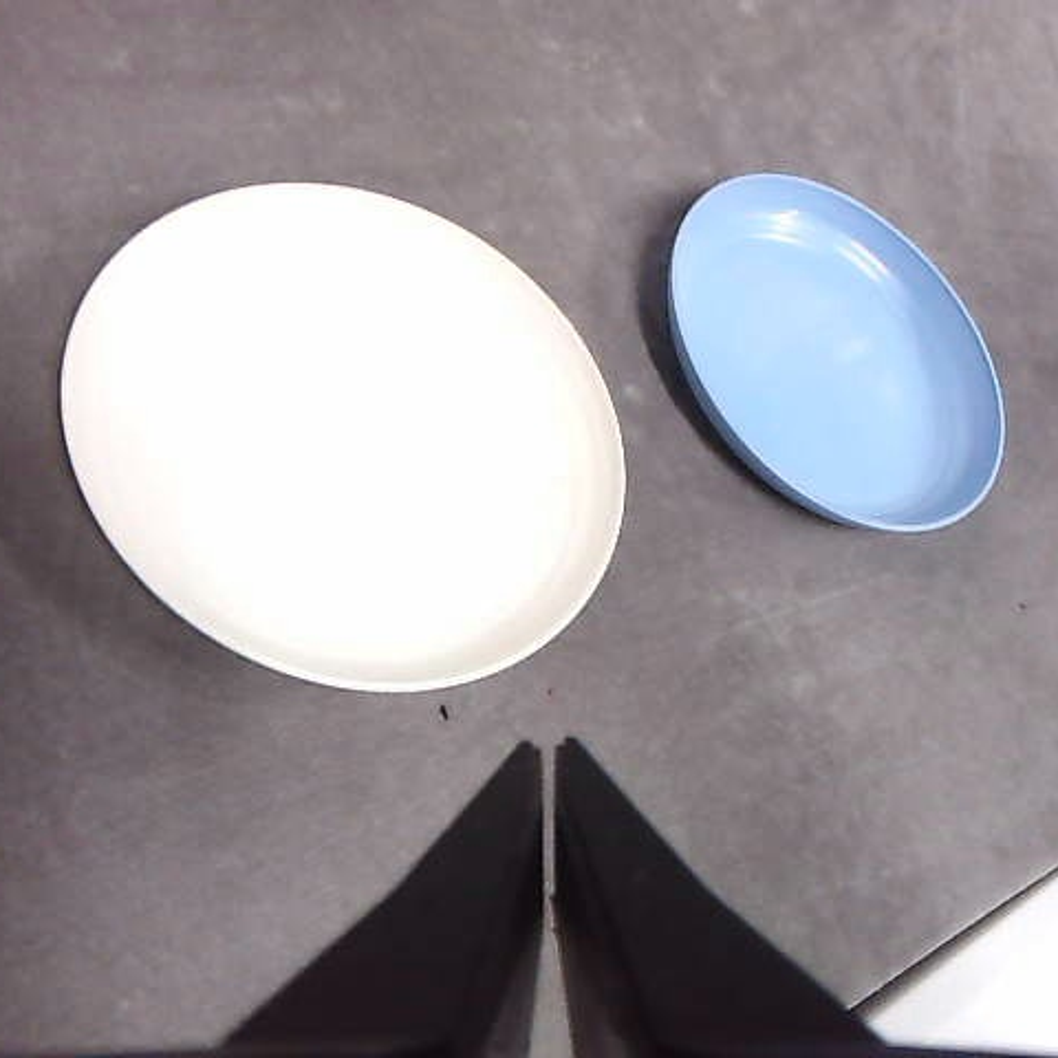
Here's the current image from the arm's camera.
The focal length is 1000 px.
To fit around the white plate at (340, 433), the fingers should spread 20.1 centimeters.
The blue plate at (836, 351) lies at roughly 51.8 centimeters from the camera.
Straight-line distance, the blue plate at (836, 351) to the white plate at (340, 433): 27.5 centimeters.
